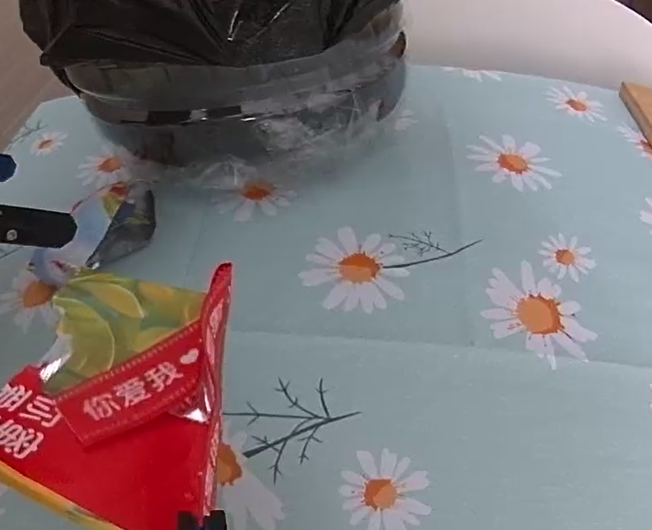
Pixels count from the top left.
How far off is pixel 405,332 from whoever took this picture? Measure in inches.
It's 10.8 inches away.
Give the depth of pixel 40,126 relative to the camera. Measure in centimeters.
Pixel 40,126 sits about 47.5 centimeters away.
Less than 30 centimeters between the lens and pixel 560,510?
Yes
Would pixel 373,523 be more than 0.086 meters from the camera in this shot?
Yes
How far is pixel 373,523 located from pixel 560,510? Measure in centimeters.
That's roughly 8.8 centimeters.
